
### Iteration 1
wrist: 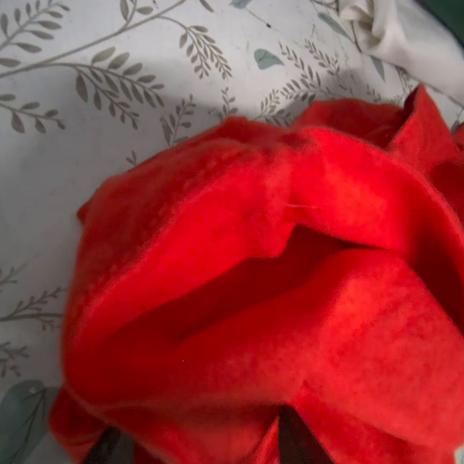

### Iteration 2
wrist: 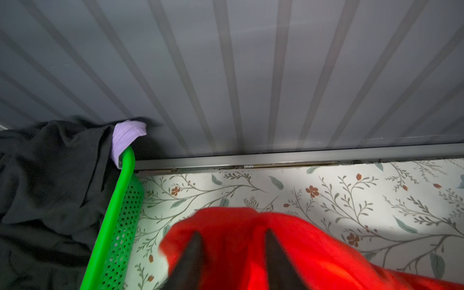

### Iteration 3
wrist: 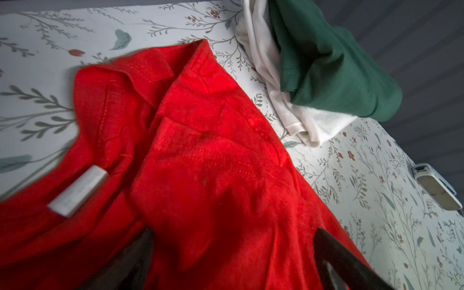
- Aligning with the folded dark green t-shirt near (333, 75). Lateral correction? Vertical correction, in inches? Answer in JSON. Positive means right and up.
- {"right_in": 4.1, "up_in": 2.9}
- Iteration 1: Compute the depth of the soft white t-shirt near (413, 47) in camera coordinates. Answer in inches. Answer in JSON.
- {"result_in": 8.5}
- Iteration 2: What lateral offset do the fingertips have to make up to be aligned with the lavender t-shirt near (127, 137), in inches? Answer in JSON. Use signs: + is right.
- {"right_in": -5.5}
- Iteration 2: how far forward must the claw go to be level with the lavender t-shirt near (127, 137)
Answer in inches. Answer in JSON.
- {"result_in": 5.5}
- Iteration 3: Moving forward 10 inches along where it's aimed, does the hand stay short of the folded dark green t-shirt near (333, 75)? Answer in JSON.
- {"result": false}
